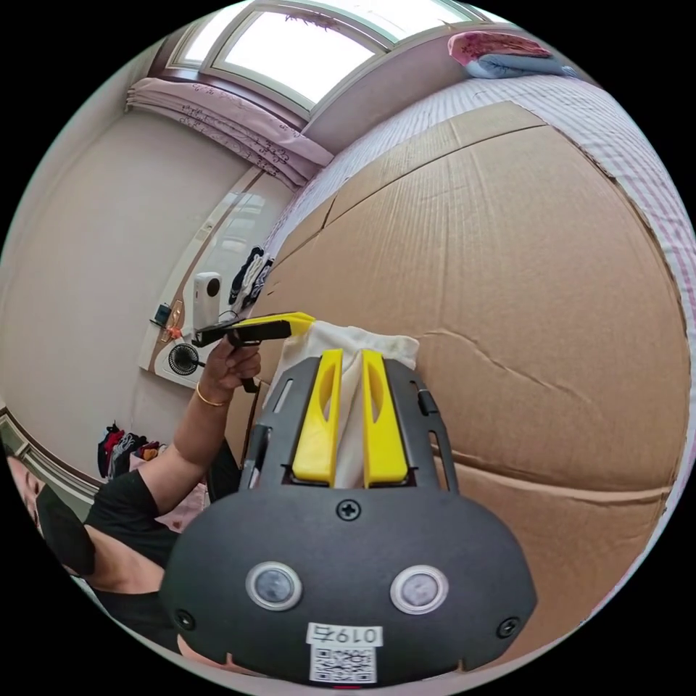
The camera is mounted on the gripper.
Which is closest to the camera between the spot at pixel (269, 226) and the spot at pixel (508, 482)?

spot at pixel (508, 482)

What depth does the camera see the spot at pixel (177, 250) at (centimeters)? Just the number.

214

If I drew a straight line from the spot at pixel (191, 276) to the spot at pixel (508, 482), how long would it be (centimeters)? Just the number.

343

Looking at this photo, what's the depth of the spot at pixel (470, 336) (centimeters)? Just the number.

29

Determine whether the spot at pixel (191, 276) or the spot at pixel (503, 474) is closer to the camera.

spot at pixel (503, 474)

What depth does the camera see the spot at pixel (512, 292) at (centimeters)? Just the number.

25

